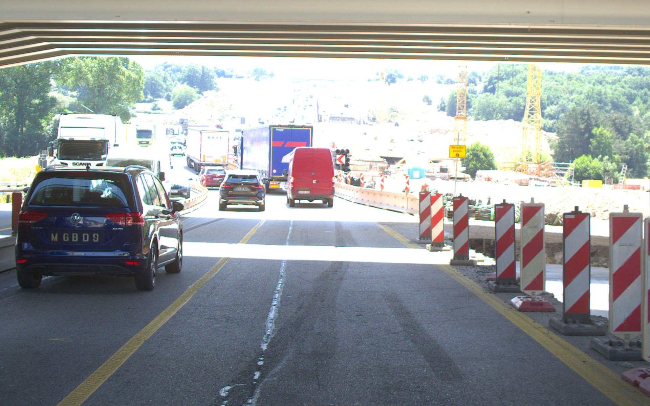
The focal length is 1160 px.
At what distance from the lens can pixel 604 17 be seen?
95.8ft

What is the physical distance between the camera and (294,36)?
35104 millimetres

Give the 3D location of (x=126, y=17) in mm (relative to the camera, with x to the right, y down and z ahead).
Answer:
(-5452, -5001, 32182)

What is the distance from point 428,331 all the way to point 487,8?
19288mm

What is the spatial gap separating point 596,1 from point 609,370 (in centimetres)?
2114

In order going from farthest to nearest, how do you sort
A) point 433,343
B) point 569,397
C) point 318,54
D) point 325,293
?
point 318,54 > point 325,293 > point 433,343 > point 569,397

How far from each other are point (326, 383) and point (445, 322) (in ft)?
13.4

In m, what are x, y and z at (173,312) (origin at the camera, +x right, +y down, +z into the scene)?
(-1.69, 1.28, 13.12)

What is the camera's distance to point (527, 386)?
872cm

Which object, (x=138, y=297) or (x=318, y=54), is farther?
(x=318, y=54)

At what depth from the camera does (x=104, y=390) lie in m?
8.41

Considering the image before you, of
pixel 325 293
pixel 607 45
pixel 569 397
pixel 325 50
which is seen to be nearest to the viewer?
pixel 569 397

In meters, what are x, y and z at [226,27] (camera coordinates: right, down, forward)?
(-2.78, -4.93, 33.69)

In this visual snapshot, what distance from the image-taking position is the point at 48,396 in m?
8.06

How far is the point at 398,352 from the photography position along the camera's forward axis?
1045cm

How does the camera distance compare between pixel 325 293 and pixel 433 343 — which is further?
pixel 325 293

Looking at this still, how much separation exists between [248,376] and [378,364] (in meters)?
1.20

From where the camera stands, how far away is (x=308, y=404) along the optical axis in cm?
793

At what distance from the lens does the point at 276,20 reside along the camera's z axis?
31.1m

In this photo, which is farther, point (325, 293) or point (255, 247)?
point (255, 247)

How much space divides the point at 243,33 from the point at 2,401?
28.4 meters

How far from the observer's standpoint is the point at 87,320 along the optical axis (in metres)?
12.4

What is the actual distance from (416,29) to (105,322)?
855 inches
